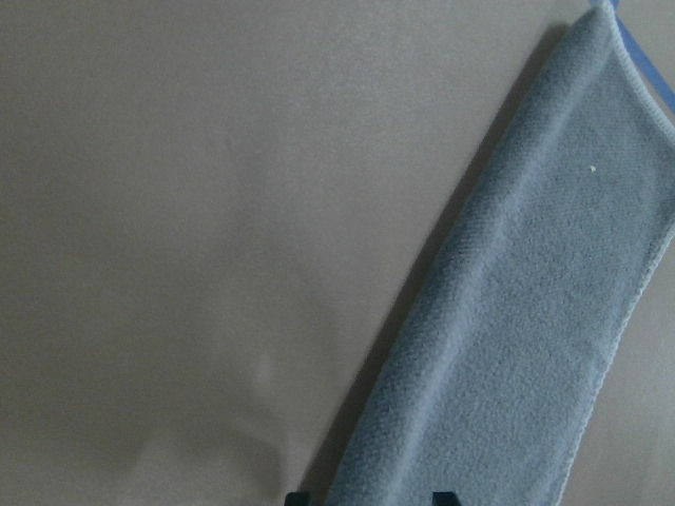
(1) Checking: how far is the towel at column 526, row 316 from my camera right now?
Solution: Depth: 21.3 cm.
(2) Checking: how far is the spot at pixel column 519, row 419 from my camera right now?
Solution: Depth: 21.1 cm.
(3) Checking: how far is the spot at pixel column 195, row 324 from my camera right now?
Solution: Depth: 14.9 cm.
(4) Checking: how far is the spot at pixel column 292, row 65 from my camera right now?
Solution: Depth: 16.1 cm.
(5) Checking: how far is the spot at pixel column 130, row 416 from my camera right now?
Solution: Depth: 14.1 cm.
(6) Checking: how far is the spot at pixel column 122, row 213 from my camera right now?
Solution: Depth: 13.8 cm.
